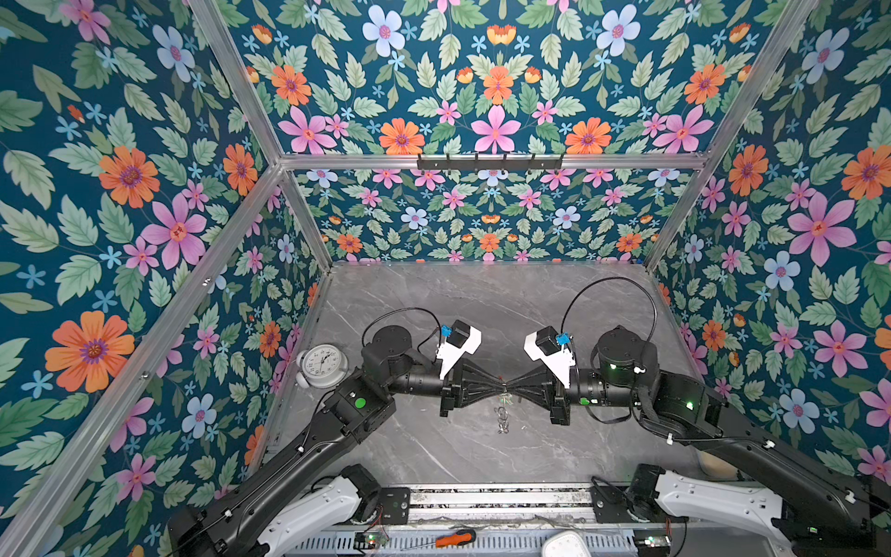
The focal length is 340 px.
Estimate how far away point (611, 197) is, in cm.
106.6
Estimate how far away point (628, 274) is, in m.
1.22
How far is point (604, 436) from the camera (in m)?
0.86
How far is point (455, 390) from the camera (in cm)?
52.1
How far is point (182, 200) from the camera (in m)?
0.67
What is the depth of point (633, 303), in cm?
112.5
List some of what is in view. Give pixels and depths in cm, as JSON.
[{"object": "white alarm clock", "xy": [321, 365], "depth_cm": 92.8}, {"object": "aluminium front rail", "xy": [548, 504], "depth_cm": 76.8}]
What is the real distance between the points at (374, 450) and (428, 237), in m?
0.69
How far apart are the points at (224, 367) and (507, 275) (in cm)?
85.3
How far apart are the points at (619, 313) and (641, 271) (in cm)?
22.6
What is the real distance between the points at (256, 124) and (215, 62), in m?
0.14
